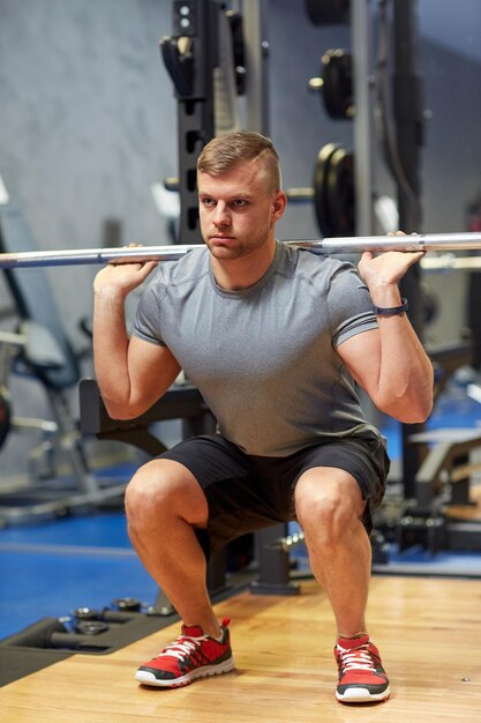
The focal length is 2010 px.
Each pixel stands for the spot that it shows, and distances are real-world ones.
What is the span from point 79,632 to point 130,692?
1056 millimetres

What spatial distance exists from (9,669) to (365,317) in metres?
1.22

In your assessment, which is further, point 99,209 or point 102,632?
point 99,209

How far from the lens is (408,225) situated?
25.8ft

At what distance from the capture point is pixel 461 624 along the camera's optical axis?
16.8 feet

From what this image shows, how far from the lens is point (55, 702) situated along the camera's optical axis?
4.12m

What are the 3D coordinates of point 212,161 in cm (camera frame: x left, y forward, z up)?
(5, 398, 40)

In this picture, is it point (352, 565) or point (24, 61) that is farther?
point (24, 61)

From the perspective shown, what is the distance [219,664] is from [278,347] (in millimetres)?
802

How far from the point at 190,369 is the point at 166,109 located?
365 inches

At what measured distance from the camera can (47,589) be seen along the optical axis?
22.6 feet

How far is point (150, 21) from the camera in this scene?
12950 mm

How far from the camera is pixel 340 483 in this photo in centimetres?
392

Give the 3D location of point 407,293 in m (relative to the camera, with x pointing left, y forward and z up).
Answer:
(-0.65, 7.82, 0.26)

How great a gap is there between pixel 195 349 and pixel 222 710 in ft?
2.43

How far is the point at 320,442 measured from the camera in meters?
4.26

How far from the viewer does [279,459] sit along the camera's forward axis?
4.29m

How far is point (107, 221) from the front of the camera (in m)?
12.4

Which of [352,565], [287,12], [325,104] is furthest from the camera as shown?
[287,12]

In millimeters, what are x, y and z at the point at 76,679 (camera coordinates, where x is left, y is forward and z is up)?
(359, 4416, -697)

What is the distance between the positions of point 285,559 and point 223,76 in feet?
4.95

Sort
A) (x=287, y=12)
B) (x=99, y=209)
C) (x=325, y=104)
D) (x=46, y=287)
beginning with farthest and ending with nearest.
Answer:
1. (x=287, y=12)
2. (x=99, y=209)
3. (x=46, y=287)
4. (x=325, y=104)

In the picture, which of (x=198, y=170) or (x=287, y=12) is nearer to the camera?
(x=198, y=170)
